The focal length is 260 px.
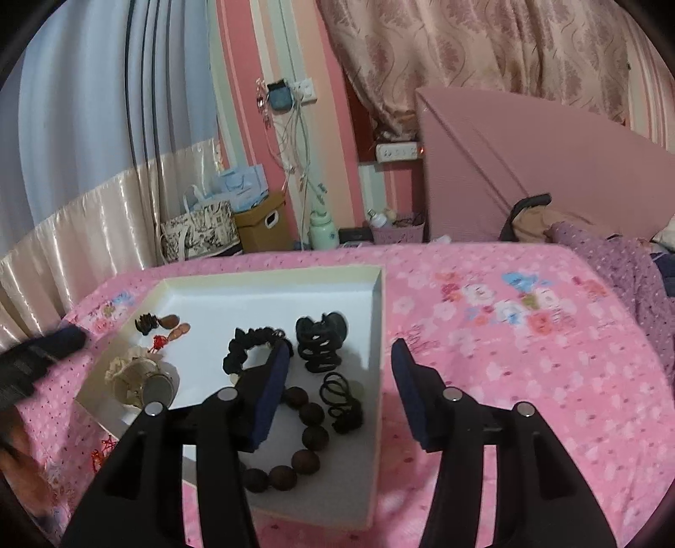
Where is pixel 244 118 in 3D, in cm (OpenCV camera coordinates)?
(-36.8, -62.3, 84.0)

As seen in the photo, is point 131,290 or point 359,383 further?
point 131,290

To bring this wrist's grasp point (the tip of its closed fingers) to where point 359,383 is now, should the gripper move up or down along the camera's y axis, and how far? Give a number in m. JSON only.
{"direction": "down", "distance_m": 0.048}

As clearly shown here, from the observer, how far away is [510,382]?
156 mm

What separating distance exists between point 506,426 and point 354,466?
11.8 centimetres

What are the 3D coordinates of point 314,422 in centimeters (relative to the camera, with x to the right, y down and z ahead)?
(-1.7, 10.2, 16.1)

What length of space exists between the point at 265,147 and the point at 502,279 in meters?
0.953

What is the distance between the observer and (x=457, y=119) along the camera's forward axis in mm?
656

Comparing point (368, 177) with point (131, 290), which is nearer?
point (131, 290)

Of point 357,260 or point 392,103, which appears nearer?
point 357,260

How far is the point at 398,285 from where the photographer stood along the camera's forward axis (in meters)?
0.282

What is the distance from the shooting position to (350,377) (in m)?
0.204

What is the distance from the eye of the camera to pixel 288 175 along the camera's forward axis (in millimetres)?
959

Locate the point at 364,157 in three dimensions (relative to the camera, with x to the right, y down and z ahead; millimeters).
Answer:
(96, -432, 874)

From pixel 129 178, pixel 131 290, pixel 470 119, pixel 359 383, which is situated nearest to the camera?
pixel 359 383

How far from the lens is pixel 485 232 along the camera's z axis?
2.593 ft

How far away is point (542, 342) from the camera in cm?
17.6

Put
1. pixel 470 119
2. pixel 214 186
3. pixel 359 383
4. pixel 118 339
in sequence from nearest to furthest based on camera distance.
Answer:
1. pixel 359 383
2. pixel 118 339
3. pixel 470 119
4. pixel 214 186

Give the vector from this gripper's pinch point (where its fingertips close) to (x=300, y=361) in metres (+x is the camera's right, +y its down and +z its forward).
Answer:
(-0.034, 0.039, 0.090)

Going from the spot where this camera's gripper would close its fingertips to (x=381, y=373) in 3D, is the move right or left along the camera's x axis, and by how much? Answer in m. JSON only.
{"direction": "right", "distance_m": 0.028}

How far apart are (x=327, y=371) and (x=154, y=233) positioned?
2.353ft

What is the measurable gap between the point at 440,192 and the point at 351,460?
79.8 cm

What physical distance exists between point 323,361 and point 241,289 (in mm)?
172

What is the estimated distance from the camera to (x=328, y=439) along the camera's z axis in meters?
0.151

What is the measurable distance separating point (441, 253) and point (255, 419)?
306 millimetres

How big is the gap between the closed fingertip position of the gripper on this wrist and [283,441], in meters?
0.100

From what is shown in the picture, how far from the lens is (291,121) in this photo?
83.1cm
